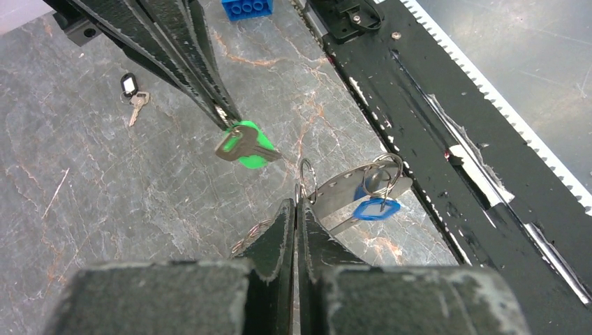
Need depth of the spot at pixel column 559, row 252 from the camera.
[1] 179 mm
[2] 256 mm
2
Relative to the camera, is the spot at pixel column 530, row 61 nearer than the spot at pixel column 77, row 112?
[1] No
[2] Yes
2
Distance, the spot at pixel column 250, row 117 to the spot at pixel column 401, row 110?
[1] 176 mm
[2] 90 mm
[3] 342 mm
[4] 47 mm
1
